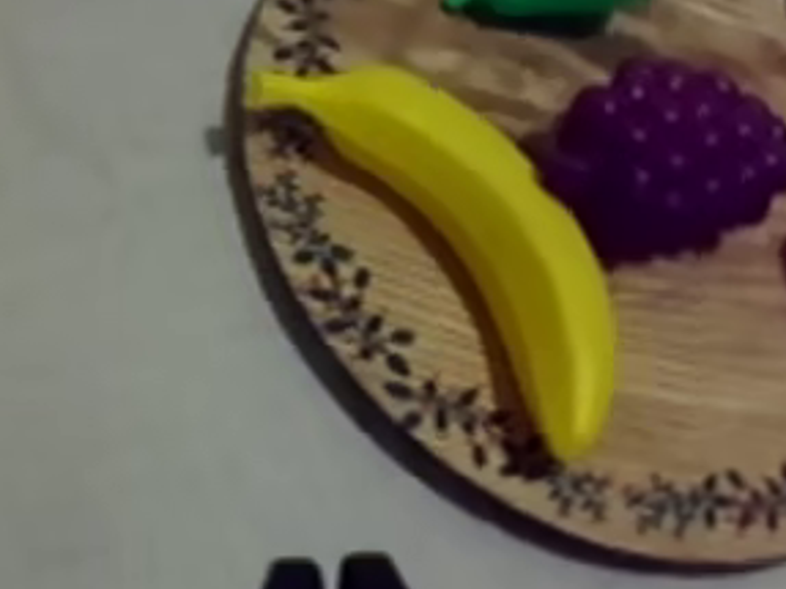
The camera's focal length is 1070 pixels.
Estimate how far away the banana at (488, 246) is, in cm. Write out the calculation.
True size: about 13.7 cm
Edges: (337, 74), (613, 390)
Size in pixels = sqrt((613 - 337)^2 + (390 - 74)^2) = 420 px
Depth = focal length * true size / size in pixels = 1070 * 13.7 / 420 = 34.9 cm
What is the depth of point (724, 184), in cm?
34.7
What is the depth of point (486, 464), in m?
0.33
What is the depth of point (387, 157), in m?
0.35
